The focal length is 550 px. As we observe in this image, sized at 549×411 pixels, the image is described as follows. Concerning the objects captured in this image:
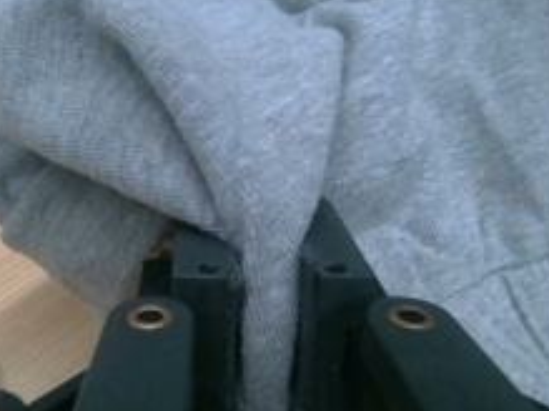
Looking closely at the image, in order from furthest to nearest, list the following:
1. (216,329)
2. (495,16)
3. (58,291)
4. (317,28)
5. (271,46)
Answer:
(58,291) → (495,16) → (317,28) → (271,46) → (216,329)

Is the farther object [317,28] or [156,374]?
[317,28]

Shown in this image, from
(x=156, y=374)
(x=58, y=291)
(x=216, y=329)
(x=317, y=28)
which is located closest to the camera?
(x=156, y=374)

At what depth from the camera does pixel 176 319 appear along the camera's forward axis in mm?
72

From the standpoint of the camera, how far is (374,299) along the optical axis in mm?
80

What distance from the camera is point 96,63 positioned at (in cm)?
8.9

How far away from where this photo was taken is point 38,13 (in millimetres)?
87

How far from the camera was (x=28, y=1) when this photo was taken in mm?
87

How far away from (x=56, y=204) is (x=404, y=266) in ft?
0.28

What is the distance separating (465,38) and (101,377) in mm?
153

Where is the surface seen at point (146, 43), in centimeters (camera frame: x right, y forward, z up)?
(-2.1, 8.7, 2.7)

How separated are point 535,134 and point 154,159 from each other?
0.13 meters

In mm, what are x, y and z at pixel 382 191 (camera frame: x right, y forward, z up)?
(26, 141, 3)

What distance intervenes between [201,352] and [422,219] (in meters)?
0.09

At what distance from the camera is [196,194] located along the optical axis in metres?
0.09

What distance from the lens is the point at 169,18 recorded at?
92 millimetres

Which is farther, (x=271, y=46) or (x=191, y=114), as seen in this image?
(x=271, y=46)

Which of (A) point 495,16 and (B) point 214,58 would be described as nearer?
(B) point 214,58

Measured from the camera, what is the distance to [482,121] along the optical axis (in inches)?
6.87

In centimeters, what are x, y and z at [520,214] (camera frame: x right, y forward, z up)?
(7.5, 18.1, -0.3)

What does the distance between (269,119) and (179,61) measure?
0.065ft

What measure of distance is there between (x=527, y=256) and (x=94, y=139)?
14.6 centimetres

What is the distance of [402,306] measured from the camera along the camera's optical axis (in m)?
0.08
